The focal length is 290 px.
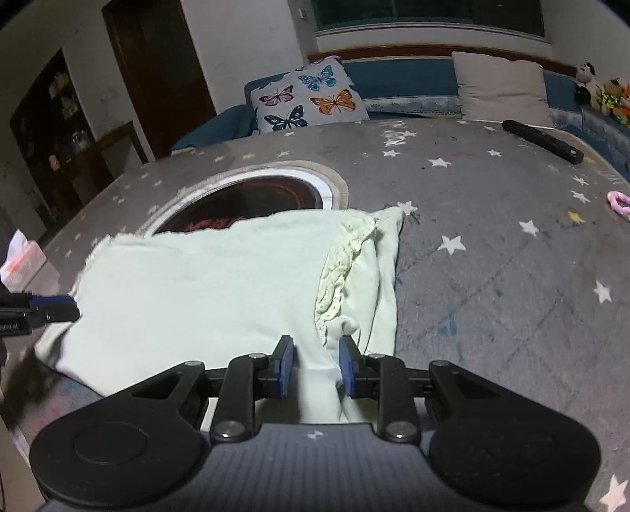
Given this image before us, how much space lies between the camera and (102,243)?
0.322 m

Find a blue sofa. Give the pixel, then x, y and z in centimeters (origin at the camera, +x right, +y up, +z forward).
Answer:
(398, 79), at (49.7, 116.2, 142.6)

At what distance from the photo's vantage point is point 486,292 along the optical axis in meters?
0.180

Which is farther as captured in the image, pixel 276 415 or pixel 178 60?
pixel 178 60

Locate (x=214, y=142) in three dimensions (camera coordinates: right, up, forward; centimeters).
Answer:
(-57.6, 74.2, 147.8)

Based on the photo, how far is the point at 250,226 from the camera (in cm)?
29.3

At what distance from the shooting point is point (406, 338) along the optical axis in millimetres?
173

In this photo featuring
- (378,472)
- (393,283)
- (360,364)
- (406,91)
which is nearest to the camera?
(378,472)

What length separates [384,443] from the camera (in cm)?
5.1

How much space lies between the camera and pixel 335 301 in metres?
0.175

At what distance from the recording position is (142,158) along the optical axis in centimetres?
242.2

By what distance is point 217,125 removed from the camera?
1522 millimetres

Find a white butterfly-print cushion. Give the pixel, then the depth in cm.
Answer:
(309, 95), 141.8 cm

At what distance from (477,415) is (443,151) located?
385 mm

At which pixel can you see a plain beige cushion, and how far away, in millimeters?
(504, 89), 1131 millimeters

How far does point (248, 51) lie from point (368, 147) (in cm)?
190.2

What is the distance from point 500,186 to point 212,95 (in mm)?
2307

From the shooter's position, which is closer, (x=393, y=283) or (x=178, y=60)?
(x=393, y=283)

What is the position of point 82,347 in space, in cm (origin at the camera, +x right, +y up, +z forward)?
(-22.5, -7.2, 20.7)

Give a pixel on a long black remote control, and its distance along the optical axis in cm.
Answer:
(543, 142), 32.4 cm

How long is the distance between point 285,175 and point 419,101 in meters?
1.548
